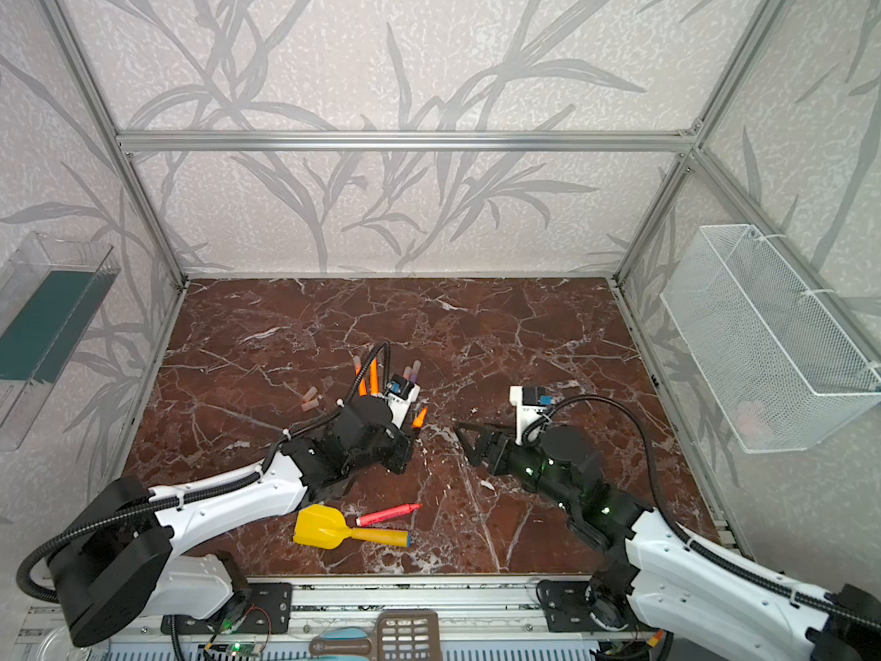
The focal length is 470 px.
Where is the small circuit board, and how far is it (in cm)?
(244, 645), 72.2 cm
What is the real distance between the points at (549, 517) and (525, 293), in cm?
56.3
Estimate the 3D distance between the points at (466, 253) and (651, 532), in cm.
80.5
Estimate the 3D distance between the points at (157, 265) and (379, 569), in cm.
88.9
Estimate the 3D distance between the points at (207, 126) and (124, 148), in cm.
17.7
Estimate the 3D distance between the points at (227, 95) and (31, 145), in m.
0.346
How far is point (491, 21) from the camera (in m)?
0.821
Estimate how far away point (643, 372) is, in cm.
106.1
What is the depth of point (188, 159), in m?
1.015
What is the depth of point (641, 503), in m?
0.598
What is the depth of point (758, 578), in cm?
47.8
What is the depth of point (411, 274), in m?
1.268
